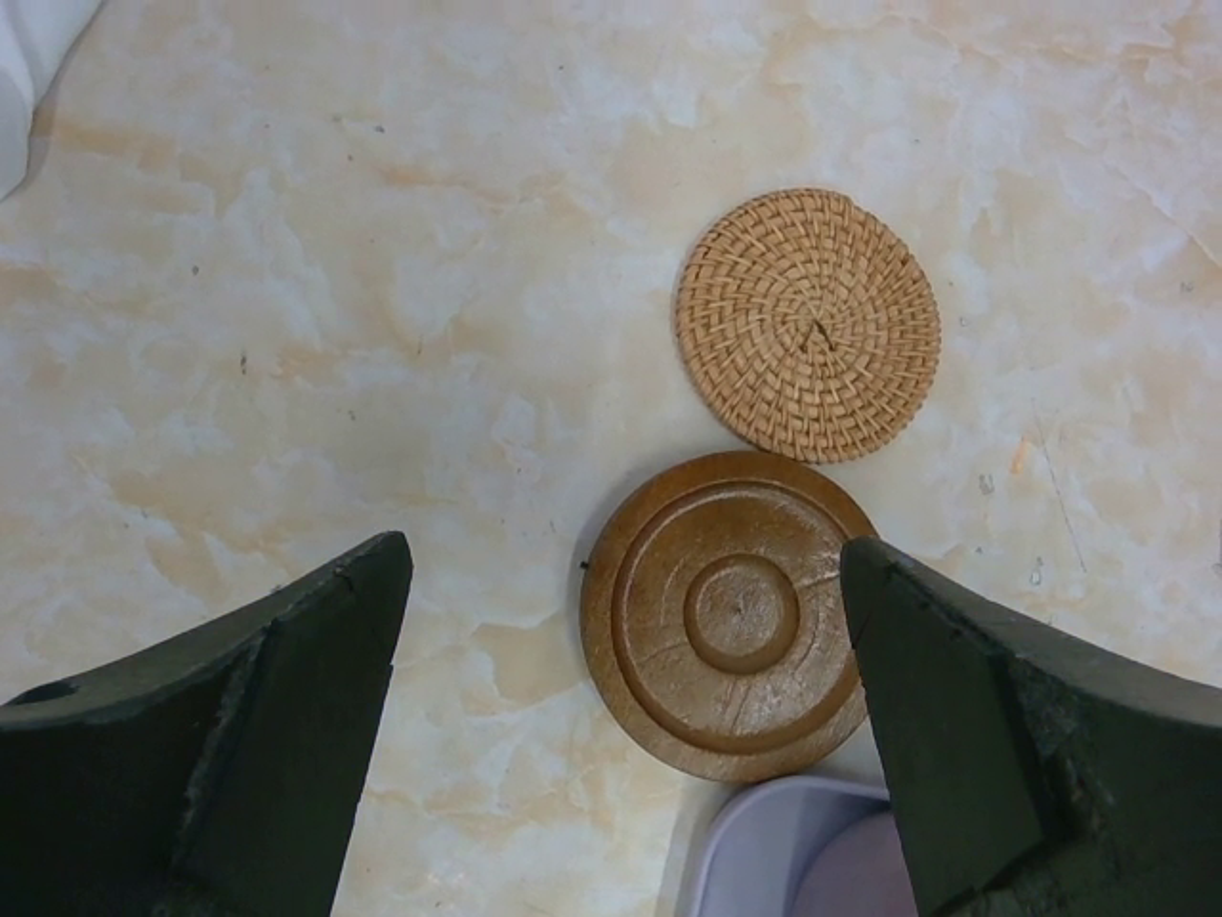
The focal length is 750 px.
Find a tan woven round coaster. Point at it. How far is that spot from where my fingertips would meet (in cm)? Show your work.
Where the fingertips would meet: pixel (625, 555), depth ≈ 14.9 cm
Tan woven round coaster: pixel (808, 329), depth ≈ 26.5 cm
Forward = object depth - fingertip depth = 26.5 - 14.9 = 11.6 cm
Right of the fingertips ≈ 6.6 cm
Down from the fingertips ≈ -6.5 cm
Straight-line distance = √(forward² + right² + down²) = √(11.6² + 6.6² + (-6.5)²) = 14.8 cm
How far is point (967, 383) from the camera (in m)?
0.279
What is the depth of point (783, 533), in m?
0.255
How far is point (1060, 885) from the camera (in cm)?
7.6
